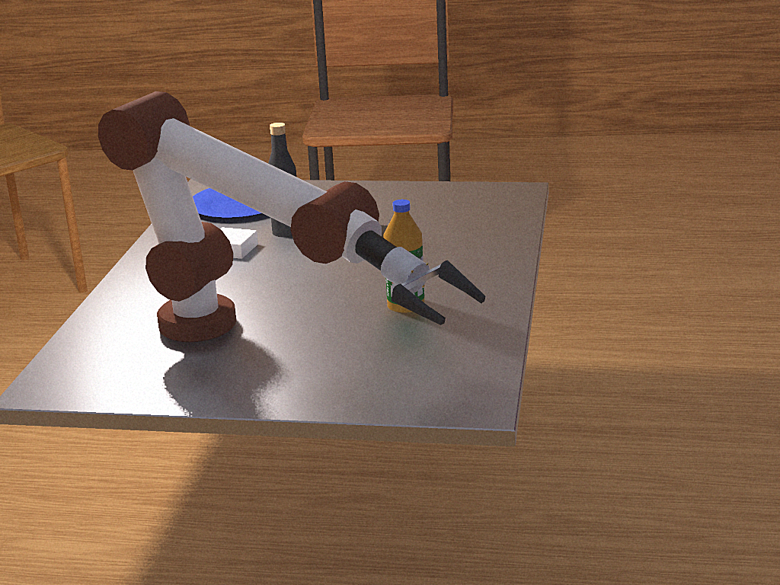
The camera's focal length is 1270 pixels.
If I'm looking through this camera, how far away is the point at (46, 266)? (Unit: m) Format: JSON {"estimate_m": 4.09}
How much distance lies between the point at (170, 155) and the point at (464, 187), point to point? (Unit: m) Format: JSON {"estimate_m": 0.91}
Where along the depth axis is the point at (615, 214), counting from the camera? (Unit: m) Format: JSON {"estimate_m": 4.27}
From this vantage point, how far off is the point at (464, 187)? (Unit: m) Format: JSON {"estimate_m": 2.83}
